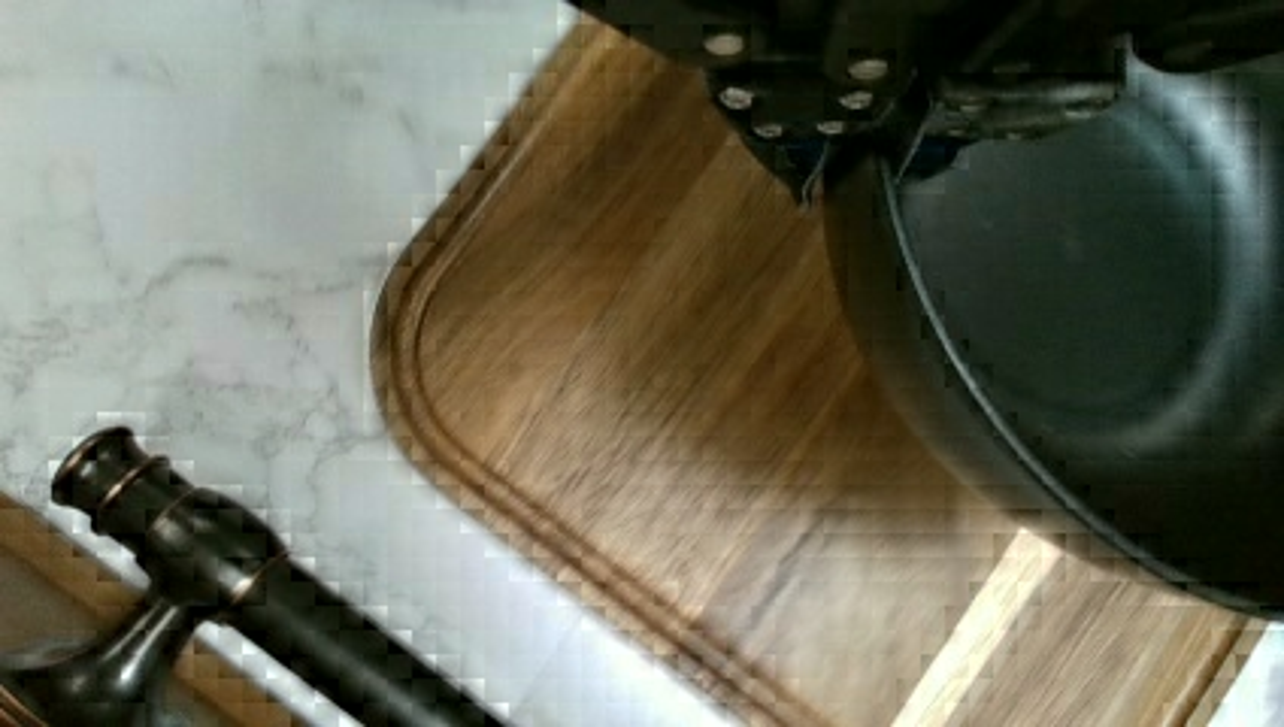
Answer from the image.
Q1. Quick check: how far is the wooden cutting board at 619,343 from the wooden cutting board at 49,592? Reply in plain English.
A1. It's about 18.7 cm.

